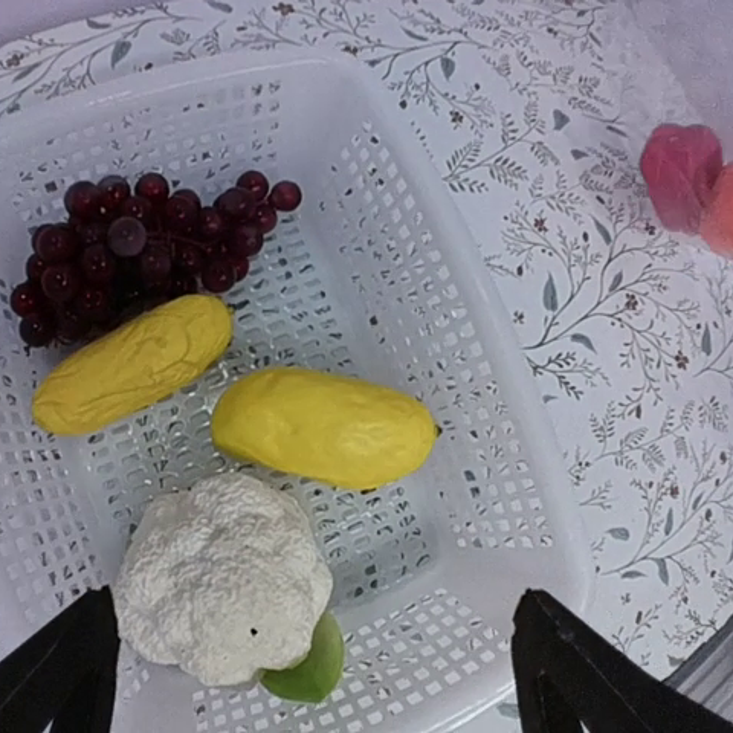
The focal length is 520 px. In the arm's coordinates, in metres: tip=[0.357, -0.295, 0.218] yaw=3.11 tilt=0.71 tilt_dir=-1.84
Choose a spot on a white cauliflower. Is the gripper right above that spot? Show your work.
White cauliflower: at (222, 588)
Going straight down, the gripper lands at: (258, 544)
Gap right in the picture ≈ -0.016 m
Gap up in the picture ≈ -0.019 m
Picture right, in the arm's axes = (cos(yaw), sin(yaw)) = (cos(3.11), sin(3.11)) = (-1.000, 0.032)
Picture up, in the arm's axes = (-sin(yaw), cos(yaw)) = (-0.032, -1.000)
Move = gap right · picture right + gap up · picture up = -0.016 · (-1.000, 0.032) + (-0.019) · (-0.032, -1.000) = (0.017, 0.018) m
Goal = tip + move = (0.357, -0.295) + (0.017, 0.018) = (0.374, -0.277) m
Length of the move = √(0.017² + 0.018²) = 0.025 m
Lined up (within 0.02 m)? 0.025 ≥ 0.02, so no
